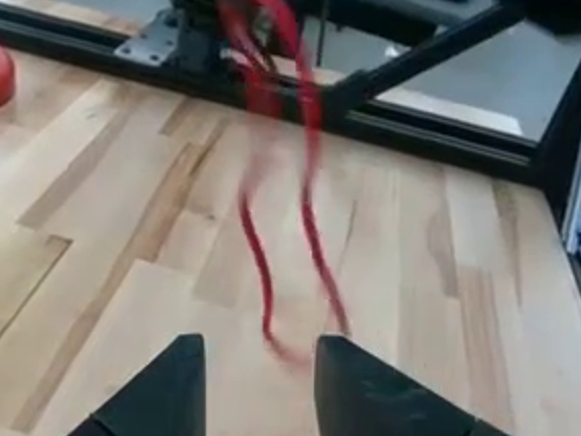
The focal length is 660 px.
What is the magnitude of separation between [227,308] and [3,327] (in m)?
0.136

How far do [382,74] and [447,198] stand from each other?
13.4 centimetres

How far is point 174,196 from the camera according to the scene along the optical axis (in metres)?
0.507

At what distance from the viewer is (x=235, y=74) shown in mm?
684

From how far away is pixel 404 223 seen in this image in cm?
56.0

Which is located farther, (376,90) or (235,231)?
(376,90)

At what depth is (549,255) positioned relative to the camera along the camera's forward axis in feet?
1.871

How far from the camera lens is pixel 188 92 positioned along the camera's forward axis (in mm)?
671

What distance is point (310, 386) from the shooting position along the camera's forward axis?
37.6 centimetres

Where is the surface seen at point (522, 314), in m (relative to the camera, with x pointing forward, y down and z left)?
(0.489, 0.069, -0.162)

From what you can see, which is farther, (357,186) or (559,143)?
(559,143)

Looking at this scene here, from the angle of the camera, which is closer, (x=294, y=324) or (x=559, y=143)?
(x=294, y=324)

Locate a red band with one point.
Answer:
(261, 259)

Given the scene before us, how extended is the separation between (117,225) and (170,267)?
5.7 cm

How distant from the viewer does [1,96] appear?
1.839 ft

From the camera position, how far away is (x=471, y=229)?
1.890 ft

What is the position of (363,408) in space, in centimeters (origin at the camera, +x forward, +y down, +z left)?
(8.3, 2.4, -0.9)

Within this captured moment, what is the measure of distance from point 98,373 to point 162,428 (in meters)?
0.293
